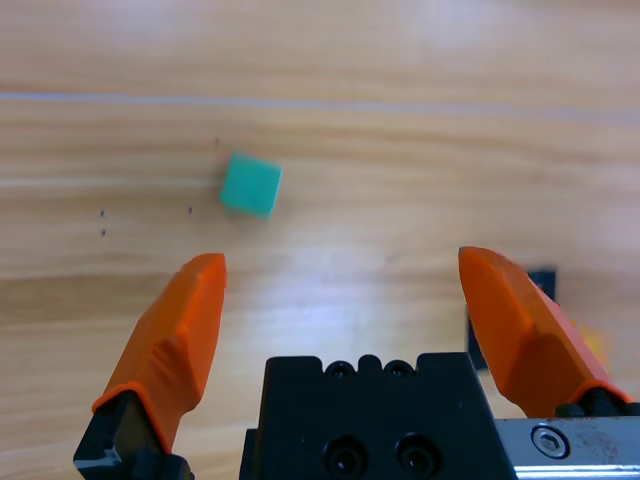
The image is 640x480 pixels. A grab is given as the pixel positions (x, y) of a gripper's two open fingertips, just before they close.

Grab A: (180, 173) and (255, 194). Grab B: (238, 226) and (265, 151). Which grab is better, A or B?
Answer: B

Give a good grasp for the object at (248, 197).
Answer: [[214, 178], [286, 198]]

